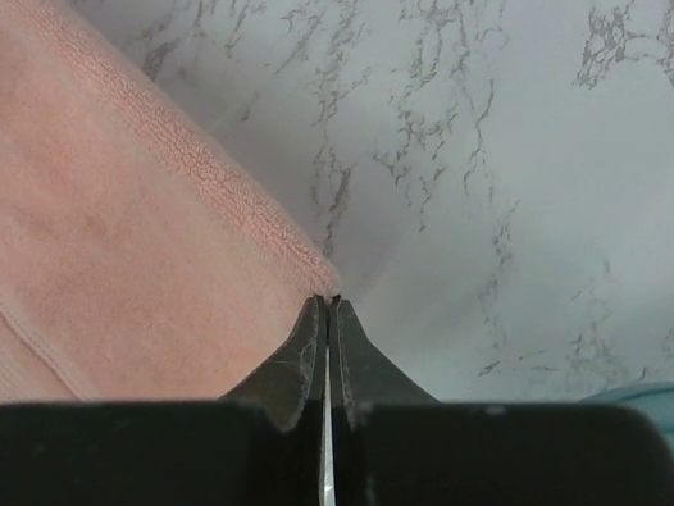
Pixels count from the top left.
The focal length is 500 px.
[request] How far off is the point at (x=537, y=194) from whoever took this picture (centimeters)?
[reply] around 28.1cm
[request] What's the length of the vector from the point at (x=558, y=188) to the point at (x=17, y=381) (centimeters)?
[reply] around 33.7cm
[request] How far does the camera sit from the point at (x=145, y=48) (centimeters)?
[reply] around 31.9cm
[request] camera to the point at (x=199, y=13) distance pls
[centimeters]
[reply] around 31.7cm
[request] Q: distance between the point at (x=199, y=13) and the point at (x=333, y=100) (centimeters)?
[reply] around 10.8cm
